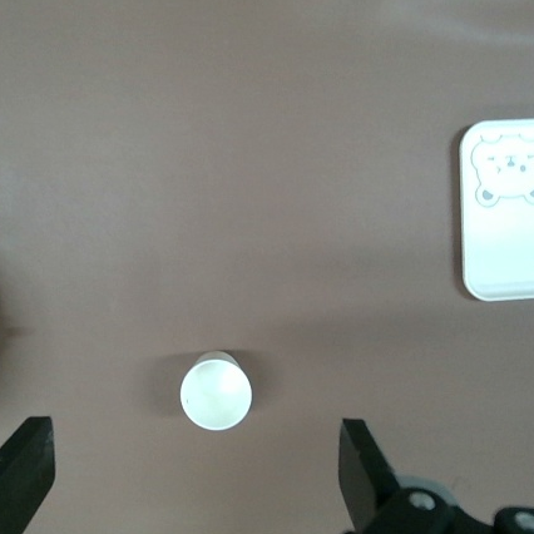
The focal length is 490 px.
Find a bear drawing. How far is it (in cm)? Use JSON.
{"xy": [512, 162], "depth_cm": 60.4}
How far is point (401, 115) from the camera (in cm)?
59.7
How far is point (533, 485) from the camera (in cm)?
63.2
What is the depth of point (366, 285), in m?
0.61
